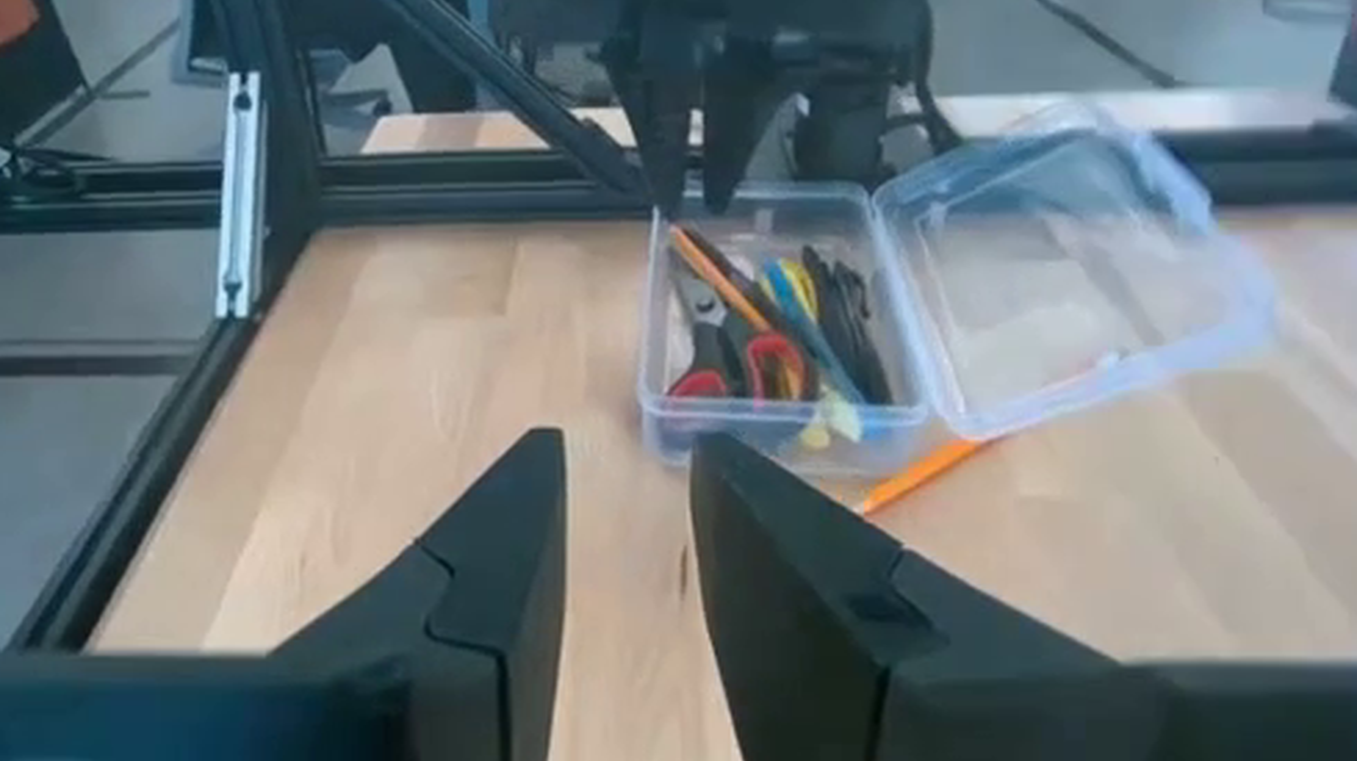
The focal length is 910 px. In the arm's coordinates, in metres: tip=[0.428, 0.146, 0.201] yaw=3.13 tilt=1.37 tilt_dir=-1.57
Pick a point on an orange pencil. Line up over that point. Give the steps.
Orange pencil: at (920, 474)
Spot straight below the gripper: below the picture
Offset right in the picture ≈ 0.133 m
Offset up in the picture ≈ 0.216 m
Picture right, in the arm's axes = (cos(yaw), sin(yaw)) = (cos(3.13), sin(3.13)) = (-1.000, 0.012)
Picture up, in the arm's axes = (-sin(yaw), cos(yaw)) = (-0.012, -1.000)
Move = offset right · picture right + offset up · picture up = 0.133 · (-1.000, 0.012) + 0.216 · (-0.012, -1.000) = (-0.136, -0.214) m
Goal = tip + move = (0.428, 0.146) + (-0.136, -0.214) = (0.292, -0.068) m
Distance to move = √((-0.136)² + (-0.214)²) = 0.254 m
Lined up before moving (within 0.02 m)? 0.254 ≥ 0.02, so no
